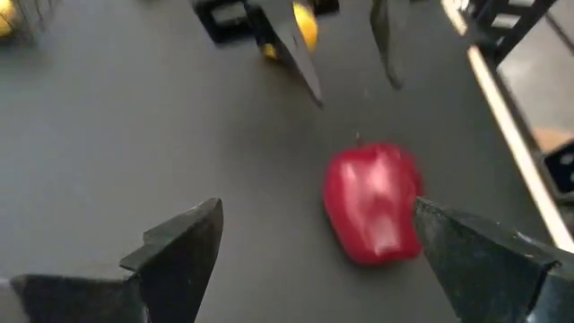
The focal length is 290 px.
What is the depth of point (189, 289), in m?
0.076
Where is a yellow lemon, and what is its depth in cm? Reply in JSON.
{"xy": [306, 21], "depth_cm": 29.8}
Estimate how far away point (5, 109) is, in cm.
25.6
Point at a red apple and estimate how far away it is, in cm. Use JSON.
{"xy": [373, 182], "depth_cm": 17.9}
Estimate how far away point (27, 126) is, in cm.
24.9
